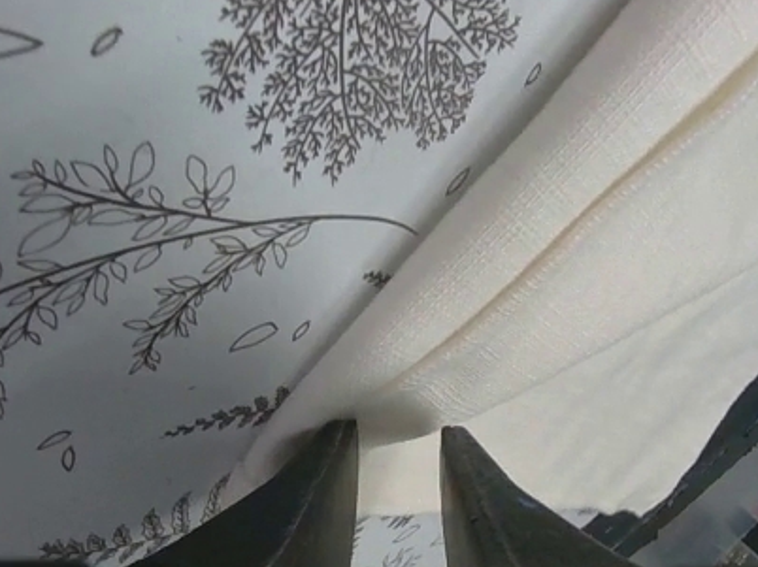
The straight-line distance between the gripper tips and the cream-white soft cloth napkin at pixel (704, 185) is 9.7 cm.
